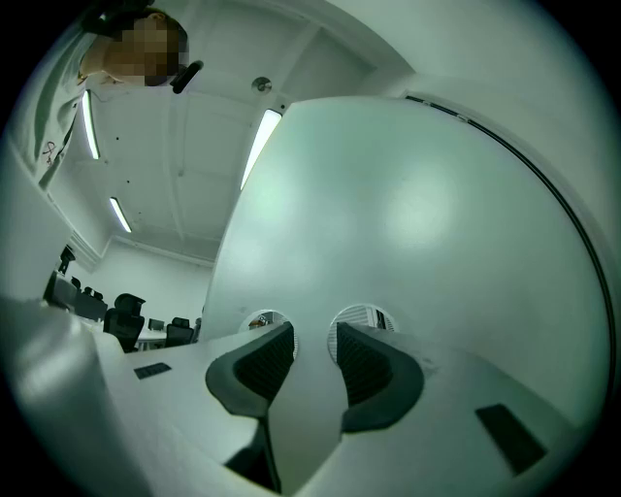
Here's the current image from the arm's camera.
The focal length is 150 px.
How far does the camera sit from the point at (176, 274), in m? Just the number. 3.50
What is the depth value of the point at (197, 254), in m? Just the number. 3.83
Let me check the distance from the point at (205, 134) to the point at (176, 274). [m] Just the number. 4.02
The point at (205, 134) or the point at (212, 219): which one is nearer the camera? point at (205, 134)
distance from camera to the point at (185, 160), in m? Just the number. 1.93
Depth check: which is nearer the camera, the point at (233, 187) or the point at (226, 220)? point at (233, 187)
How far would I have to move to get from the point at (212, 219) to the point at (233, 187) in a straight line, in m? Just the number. 1.23
